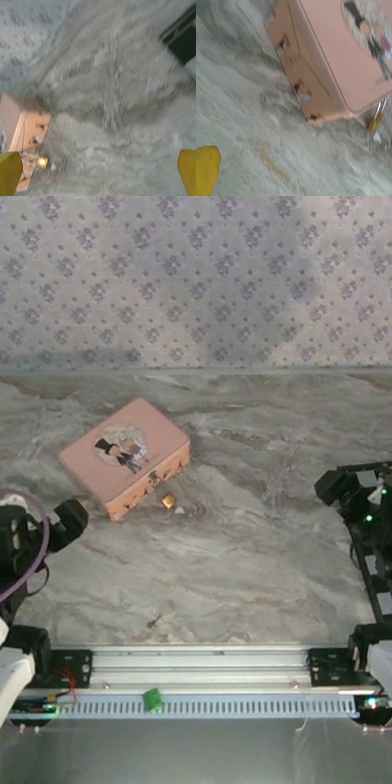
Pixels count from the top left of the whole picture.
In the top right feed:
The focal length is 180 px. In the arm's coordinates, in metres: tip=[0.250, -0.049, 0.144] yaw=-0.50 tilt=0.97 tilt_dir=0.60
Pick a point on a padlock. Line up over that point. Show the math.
Padlock: at (374, 123)
Where the gripper would land: (243, 156)
Gap right in the picture ~ 0.203 m
Gap up in the picture ~ 0.053 m
Picture right, in the arm's axes = (cos(yaw), sin(yaw)) = (cos(-0.50), sin(-0.50)) = (0.878, -0.479)
Picture up, in the arm's axes = (-sin(yaw), cos(yaw)) = (0.479, 0.878)
Move = gap right * picture right + gap up * picture up = 0.203 * (0.878, -0.479) + 0.053 * (0.479, 0.878) = (0.204, -0.051) m
New position = tip + move = (0.250, -0.049) + (0.204, -0.051) = (0.454, -0.100) m
Length of the move = sqrt(0.204**2 + (-0.051)**2) = 0.210 m
Already lined up (within 0.02 m)? 0.210 >= 0.02, so no
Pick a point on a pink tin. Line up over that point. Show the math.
Pink tin: at (353, 47)
Where the gripper would land: (243, 156)
Gap right in the picture ~ 0.095 m
Gap up in the picture ~ 0.127 m
Picture right, in the arm's axes = (cos(yaw), sin(yaw)) = (cos(-0.50), sin(-0.50)) = (0.878, -0.479)
Picture up, in the arm's axes = (-sin(yaw), cos(yaw)) = (0.479, 0.878)
Move = gap right * picture right + gap up * picture up = 0.095 * (0.878, -0.479) + 0.127 * (0.479, 0.878) = (0.144, 0.066) m
New position = tip + move = (0.250, -0.049) + (0.144, 0.066) = (0.394, 0.017) m
Length of the move = sqrt(0.144**2 + 0.066**2) = 0.158 m
Already lined up (within 0.02 m)? 0.158 >= 0.02, so no
